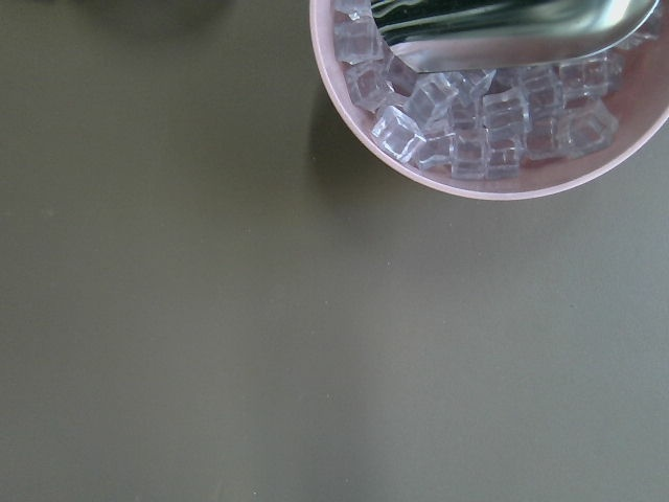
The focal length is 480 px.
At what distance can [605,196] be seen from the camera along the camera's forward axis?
0.33 m

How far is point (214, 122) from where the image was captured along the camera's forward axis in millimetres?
357

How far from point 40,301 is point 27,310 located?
13 mm

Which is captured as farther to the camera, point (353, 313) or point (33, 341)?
point (33, 341)

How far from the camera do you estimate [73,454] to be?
37.9 cm

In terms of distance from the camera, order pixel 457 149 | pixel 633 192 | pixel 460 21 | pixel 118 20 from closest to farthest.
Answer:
pixel 460 21
pixel 457 149
pixel 633 192
pixel 118 20

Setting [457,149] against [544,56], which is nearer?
[544,56]

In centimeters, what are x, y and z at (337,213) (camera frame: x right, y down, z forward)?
(0.1, -2.6, 35.1)

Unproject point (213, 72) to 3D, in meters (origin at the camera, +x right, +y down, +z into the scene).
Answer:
(-0.090, -0.130, 0.355)

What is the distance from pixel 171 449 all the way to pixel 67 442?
0.09m

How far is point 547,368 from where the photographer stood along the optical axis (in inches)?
13.42

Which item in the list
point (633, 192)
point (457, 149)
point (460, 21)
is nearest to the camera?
point (460, 21)

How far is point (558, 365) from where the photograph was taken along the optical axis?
0.34 meters

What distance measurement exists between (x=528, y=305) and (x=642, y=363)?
8.7 cm

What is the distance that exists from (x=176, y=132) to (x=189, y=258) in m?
0.10

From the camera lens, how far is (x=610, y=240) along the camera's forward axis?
333 millimetres

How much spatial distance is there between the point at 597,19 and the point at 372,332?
0.23 metres

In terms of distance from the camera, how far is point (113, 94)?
14.31 inches

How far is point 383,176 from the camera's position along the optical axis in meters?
0.35

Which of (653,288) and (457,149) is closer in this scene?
(457,149)

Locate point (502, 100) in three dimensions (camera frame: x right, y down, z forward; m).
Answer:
(0.098, -0.087, 0.284)

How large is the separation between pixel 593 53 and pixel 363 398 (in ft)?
0.86

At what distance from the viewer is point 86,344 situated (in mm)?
374
